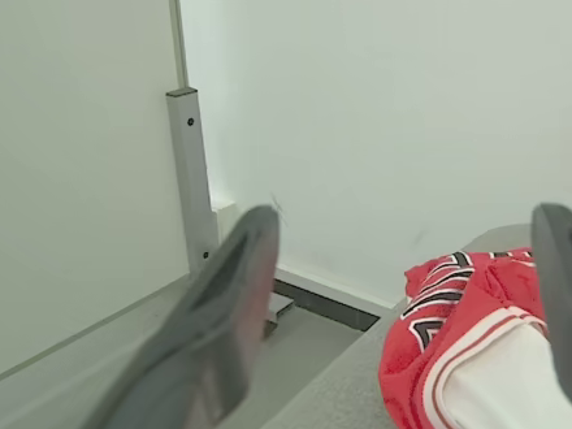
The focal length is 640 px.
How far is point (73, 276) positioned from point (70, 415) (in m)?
0.187

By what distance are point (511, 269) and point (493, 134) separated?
1.429 feet

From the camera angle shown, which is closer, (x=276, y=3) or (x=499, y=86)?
(x=499, y=86)

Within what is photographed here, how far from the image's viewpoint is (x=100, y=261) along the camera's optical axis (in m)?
0.919

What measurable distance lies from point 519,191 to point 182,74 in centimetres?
51.8

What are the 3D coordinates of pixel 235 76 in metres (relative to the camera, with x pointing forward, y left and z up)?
(1.004, 0.074, 0.218)

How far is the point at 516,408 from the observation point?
279 mm

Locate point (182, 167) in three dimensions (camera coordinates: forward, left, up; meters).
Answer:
(0.981, 0.150, 0.072)

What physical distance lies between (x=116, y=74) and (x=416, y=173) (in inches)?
16.59

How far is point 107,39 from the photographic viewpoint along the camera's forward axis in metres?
0.853

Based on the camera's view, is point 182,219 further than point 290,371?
Yes

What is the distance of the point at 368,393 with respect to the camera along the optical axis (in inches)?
15.15

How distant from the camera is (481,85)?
73.8 centimetres

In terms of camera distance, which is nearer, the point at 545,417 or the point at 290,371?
the point at 545,417

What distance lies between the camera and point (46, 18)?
789 mm

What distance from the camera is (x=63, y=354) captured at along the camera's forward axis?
0.913 m

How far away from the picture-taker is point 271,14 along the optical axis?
92.3 cm
